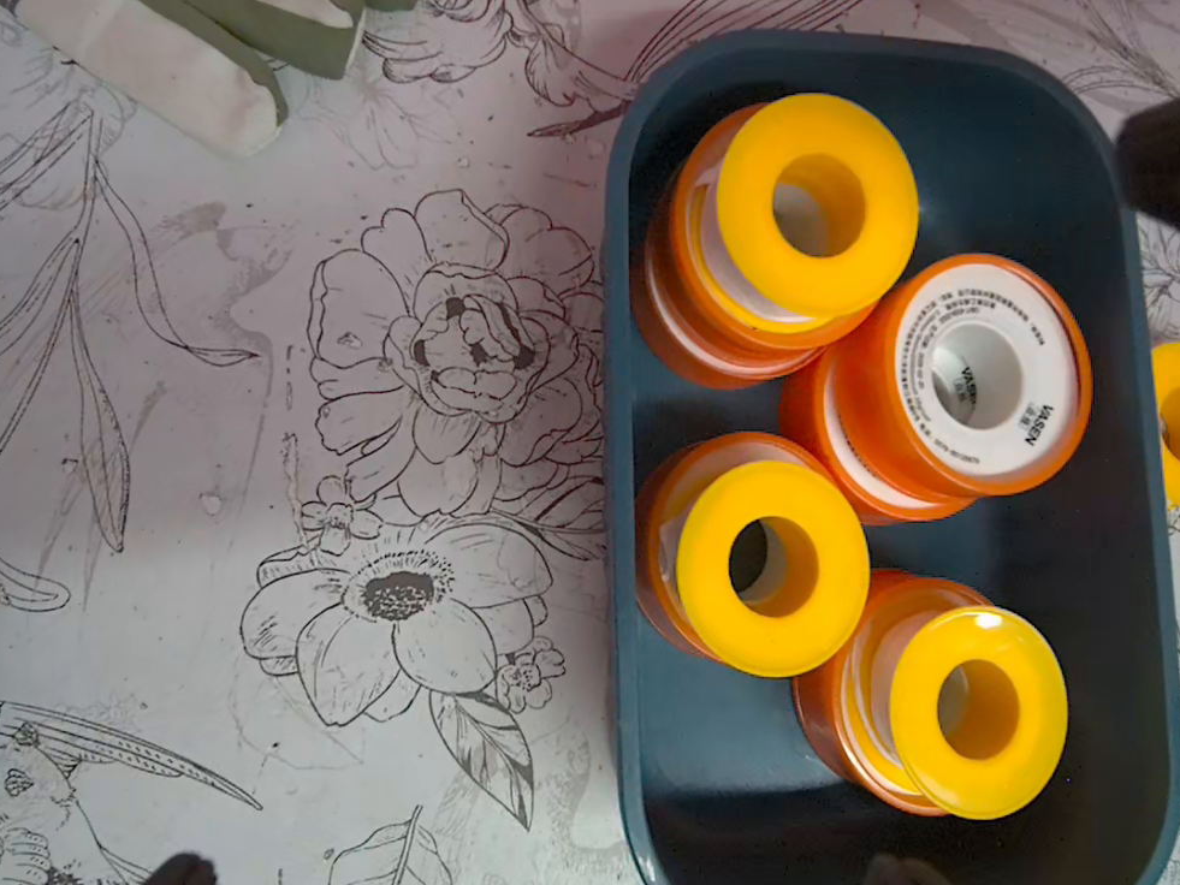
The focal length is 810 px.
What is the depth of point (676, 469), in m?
0.26
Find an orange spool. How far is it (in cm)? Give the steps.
Position in the image: (964, 388)
Opposite edges: (836, 400), (1088, 358)
Span in pixels = √((1088 - 836)² + (400 - 358)²) = 255 px
True span ≈ 7.9 cm
Distance from the camera = focal length · true span / span in pixels = 810 · 7.9 / 255 = 25.1 cm
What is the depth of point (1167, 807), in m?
0.23
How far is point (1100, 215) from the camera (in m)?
0.26
